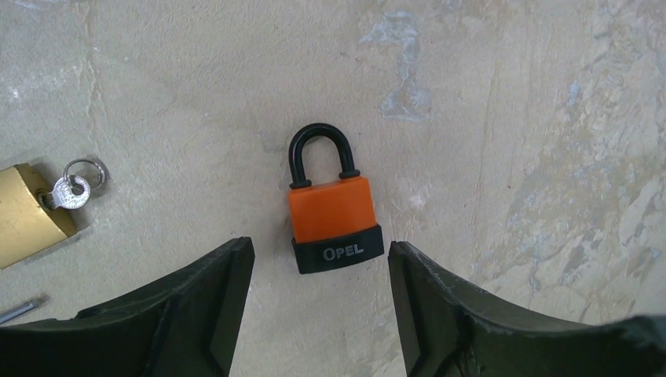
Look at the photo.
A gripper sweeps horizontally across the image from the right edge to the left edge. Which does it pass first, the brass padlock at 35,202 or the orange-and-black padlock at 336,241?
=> The orange-and-black padlock.
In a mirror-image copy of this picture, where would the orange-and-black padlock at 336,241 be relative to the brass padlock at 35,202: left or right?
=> Left.
